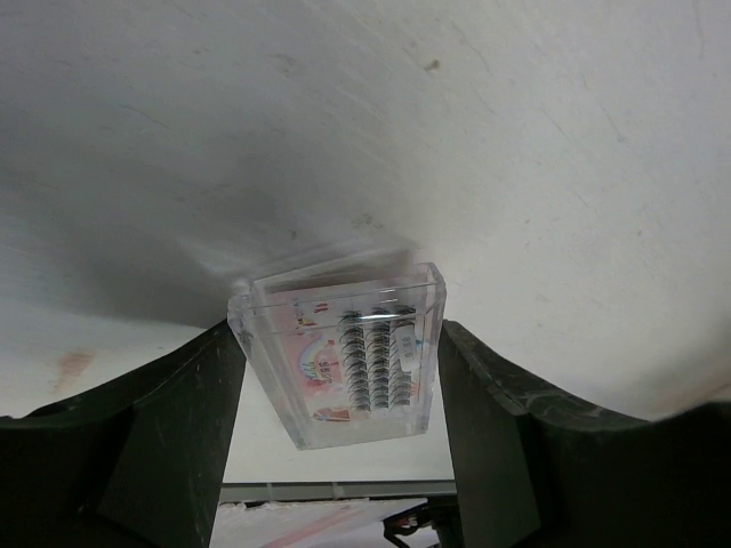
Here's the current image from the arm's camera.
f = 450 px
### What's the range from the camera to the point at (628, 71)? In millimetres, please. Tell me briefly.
The camera is 109 millimetres from the point at (628, 71).

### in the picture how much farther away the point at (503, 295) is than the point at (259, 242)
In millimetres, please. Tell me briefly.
That's about 53 millimetres.

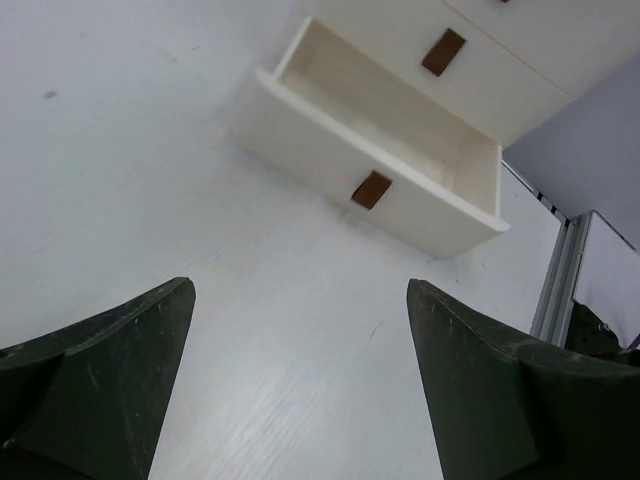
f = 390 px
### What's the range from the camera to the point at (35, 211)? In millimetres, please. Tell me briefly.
The camera is 265 millimetres from the point at (35, 211).

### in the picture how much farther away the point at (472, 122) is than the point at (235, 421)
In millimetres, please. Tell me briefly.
That's about 135 millimetres.

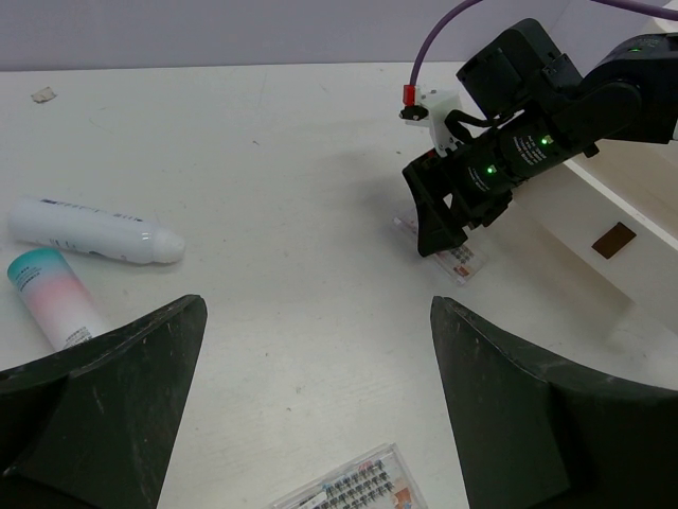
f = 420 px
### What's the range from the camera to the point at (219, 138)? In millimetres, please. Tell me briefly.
The camera is 544 millimetres from the point at (219, 138).

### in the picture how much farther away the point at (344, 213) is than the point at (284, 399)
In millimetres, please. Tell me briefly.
That's about 140 millimetres.

